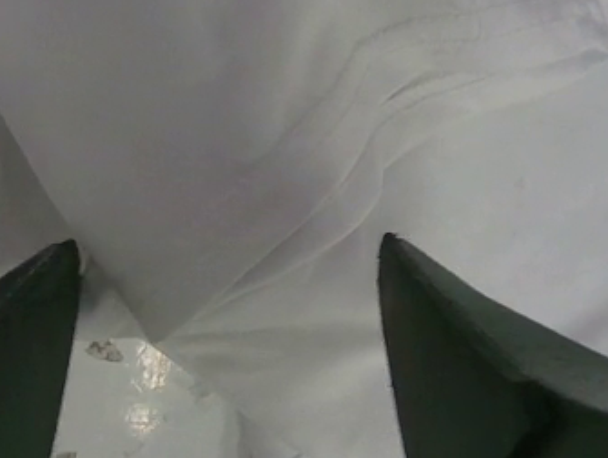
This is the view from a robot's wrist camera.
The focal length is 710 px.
<question>Depth of the spot at (207, 79) from the viewer?</question>
<answer>The distance from the camera to the spot at (207, 79) comes out to 0.16 m.</answer>
<question>For this photo, is the spot at (313, 8) or the spot at (519, 213) closer to the camera?</question>
<answer>Of the spot at (313, 8) and the spot at (519, 213), the one in front from the camera's view is the spot at (313, 8).</answer>
<question>If I'm looking through this camera, how far away is the spot at (398, 153)?</question>
<answer>Relative to the camera, the spot at (398, 153) sits at a depth of 0.20 m.</answer>
<question>Work out which of the spot at (432, 398) and the spot at (416, 217) is closer to the camera.</question>
<answer>In this photo, of the spot at (432, 398) and the spot at (416, 217), the one closer to the camera is the spot at (432, 398).</answer>
<question>How far is the spot at (20, 378) from me, looking through this camera?</question>
<answer>The distance from the camera to the spot at (20, 378) comes out to 0.11 m.</answer>
<question>Tell me the distance between the spot at (20, 378) and the spot at (432, 398).</question>
<answer>The direct distance between the spot at (20, 378) and the spot at (432, 398) works out to 0.06 m.</answer>
